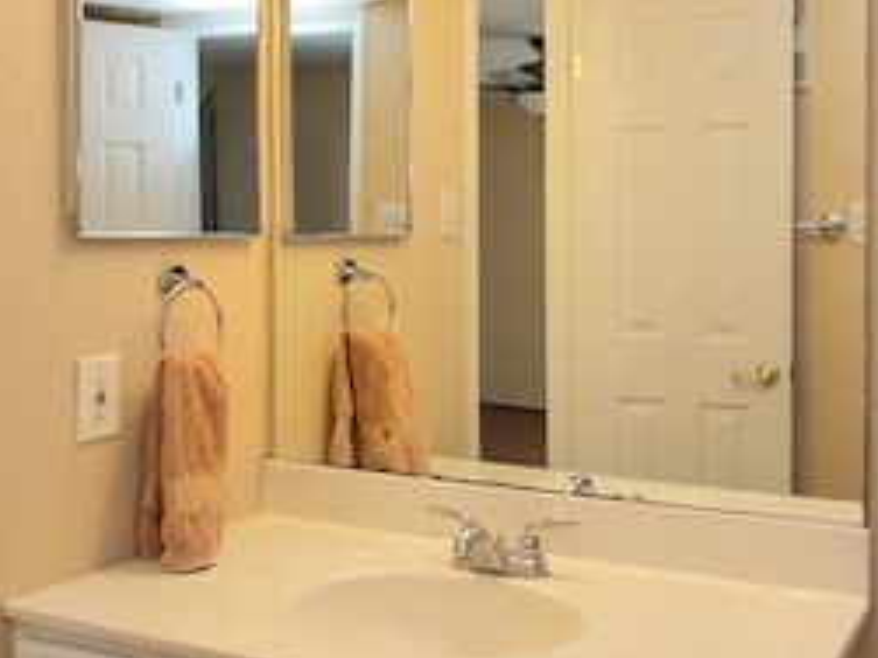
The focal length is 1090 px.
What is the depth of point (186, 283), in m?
1.85
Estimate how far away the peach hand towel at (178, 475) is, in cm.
176.0
